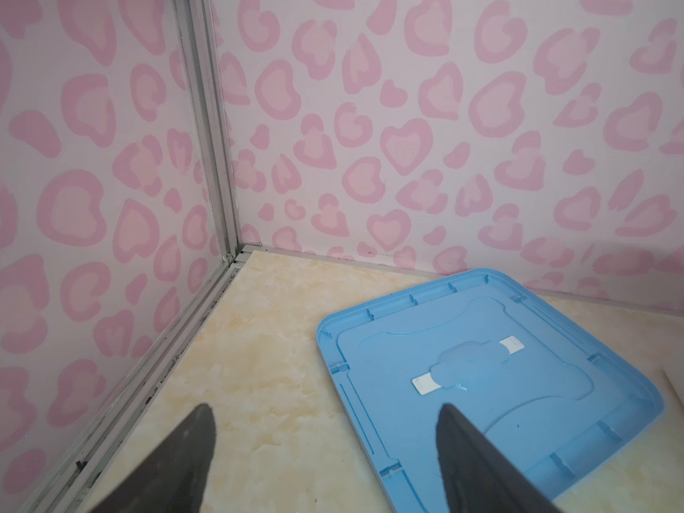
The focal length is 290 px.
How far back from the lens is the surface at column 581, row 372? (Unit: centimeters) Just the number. 36.4
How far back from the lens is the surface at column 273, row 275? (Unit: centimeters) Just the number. 46.6
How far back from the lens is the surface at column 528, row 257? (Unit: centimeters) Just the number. 49.3
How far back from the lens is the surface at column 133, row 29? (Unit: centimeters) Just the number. 30.1
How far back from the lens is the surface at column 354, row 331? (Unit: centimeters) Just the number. 38.1
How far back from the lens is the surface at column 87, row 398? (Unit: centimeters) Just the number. 30.4
